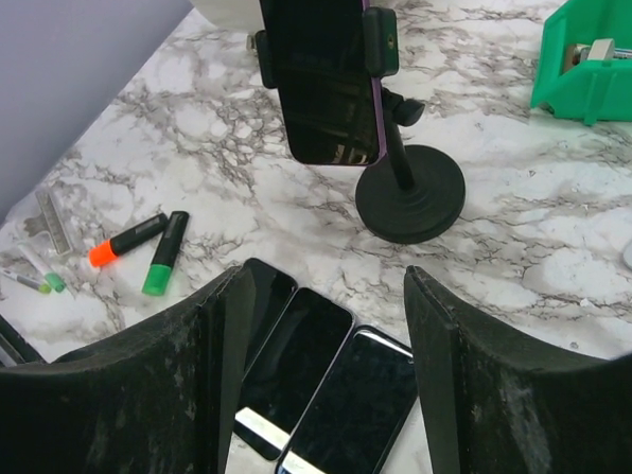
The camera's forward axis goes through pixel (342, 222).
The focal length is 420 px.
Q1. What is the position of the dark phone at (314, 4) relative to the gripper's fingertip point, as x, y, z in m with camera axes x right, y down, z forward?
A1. (-0.010, -0.142, 0.083)

